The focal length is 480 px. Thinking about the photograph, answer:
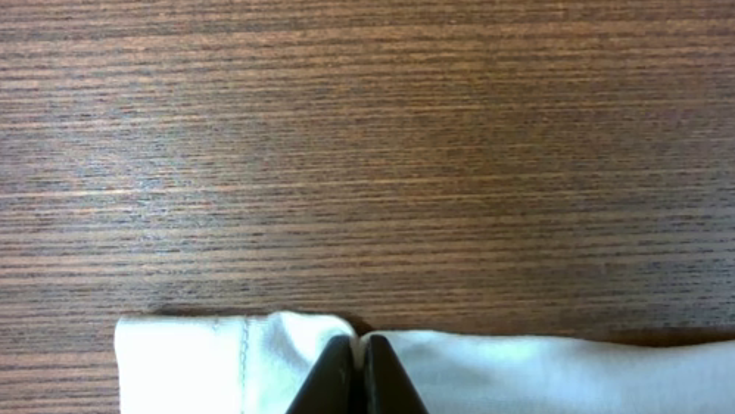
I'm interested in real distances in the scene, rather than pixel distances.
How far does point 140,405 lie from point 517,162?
97mm

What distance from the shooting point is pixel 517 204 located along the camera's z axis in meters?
0.103

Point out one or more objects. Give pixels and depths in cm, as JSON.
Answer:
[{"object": "shirt", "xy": [217, 380], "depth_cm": 10.3}]

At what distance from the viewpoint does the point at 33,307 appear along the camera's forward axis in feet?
0.340

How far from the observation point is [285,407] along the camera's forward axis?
0.103m

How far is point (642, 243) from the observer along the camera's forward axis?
102mm

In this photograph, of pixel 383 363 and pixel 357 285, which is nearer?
pixel 383 363

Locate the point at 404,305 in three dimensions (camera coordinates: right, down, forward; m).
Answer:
(0.008, 0.021, 0.103)

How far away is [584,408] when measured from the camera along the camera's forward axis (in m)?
0.104

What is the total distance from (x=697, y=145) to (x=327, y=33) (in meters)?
0.084

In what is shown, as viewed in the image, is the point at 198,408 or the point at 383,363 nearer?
the point at 383,363

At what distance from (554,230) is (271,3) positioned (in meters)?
0.079

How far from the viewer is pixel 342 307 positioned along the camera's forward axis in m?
0.103

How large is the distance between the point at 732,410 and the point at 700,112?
0.064 metres

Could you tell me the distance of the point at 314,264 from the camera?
10.3 cm

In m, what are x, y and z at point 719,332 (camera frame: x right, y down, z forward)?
(0.075, 0.027, 0.102)

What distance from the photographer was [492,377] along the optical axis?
10.4cm
